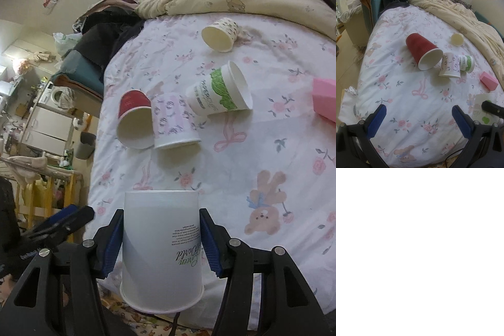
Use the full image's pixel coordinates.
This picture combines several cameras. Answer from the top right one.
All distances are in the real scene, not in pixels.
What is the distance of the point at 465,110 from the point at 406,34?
0.387m

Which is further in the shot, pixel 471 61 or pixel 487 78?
pixel 487 78

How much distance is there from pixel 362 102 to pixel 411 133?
0.147 metres

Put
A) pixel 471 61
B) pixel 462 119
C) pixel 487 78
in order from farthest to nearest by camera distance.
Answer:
1. pixel 487 78
2. pixel 471 61
3. pixel 462 119

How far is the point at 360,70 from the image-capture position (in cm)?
69.3

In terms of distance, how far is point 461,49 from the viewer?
1.193 feet

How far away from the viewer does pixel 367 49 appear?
9.11 inches

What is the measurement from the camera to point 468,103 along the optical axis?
0.824 ft

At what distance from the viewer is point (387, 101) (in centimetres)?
18.8

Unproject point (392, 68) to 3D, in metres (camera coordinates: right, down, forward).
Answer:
(-0.083, -0.049, 0.233)

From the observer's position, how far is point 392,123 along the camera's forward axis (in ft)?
0.560

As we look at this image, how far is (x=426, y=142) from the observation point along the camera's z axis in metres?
0.170

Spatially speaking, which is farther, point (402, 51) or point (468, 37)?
point (468, 37)

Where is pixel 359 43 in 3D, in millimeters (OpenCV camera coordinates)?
(-671, -444, 608)

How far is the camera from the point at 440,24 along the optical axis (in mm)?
410

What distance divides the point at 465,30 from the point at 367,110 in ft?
2.120

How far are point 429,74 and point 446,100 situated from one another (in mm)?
100
